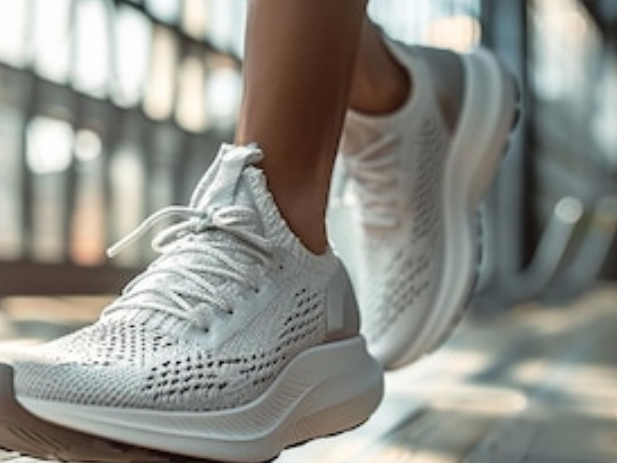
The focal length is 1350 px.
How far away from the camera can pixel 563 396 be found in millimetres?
1307

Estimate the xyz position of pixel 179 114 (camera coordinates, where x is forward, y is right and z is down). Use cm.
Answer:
(582, -56, -51)

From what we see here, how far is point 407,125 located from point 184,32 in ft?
16.3

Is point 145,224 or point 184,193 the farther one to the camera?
point 184,193

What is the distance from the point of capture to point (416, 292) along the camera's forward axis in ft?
2.99

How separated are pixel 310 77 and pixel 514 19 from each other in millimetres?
4694

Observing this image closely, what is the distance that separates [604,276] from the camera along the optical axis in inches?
250

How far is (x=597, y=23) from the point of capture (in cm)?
954

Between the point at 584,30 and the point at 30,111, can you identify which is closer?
the point at 30,111

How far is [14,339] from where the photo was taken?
2012mm

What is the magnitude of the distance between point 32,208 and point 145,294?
4523 mm

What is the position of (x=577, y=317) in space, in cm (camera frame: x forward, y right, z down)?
(379, 74, 24)

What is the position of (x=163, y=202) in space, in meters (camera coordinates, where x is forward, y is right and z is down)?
(5.84, -0.63, -0.13)

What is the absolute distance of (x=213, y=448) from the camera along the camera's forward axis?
1.96ft

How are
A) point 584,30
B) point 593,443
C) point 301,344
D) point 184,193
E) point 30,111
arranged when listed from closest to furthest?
point 301,344 < point 593,443 < point 30,111 < point 184,193 < point 584,30

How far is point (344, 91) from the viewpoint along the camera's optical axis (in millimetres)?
703

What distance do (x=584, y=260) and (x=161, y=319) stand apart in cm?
543

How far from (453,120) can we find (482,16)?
4.61 m

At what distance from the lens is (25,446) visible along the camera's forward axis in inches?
22.9

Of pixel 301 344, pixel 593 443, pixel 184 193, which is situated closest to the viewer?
pixel 301 344

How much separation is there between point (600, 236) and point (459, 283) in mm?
5119

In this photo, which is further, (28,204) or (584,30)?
(584,30)

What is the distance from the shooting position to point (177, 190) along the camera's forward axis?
5.90 metres
